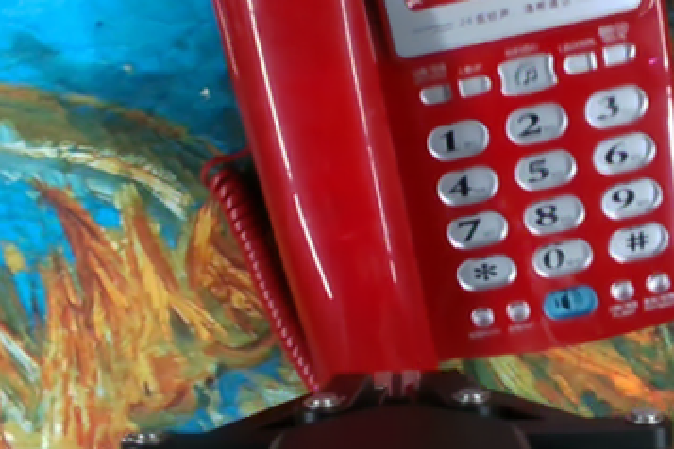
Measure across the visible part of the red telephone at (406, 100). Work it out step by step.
True size ≈ 16.1 cm
Edge pixels: (244, 125), (671, 61)
Size in the image = √((671 − 244)² + (125 − 61)²) = 432 px
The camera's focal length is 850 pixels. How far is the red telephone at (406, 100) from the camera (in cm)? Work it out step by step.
Distance from the camera = focal length × true size ÷ size in the image = 850 × 16.1 ÷ 432 = 31.7 cm
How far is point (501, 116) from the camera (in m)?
0.321
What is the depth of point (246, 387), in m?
0.377
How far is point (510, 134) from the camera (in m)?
0.322
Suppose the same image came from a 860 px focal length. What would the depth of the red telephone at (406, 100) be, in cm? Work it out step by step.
Distance from the camera = focal length × true size ÷ size in the image = 860 × 16.1 ÷ 432 = 32.1 cm
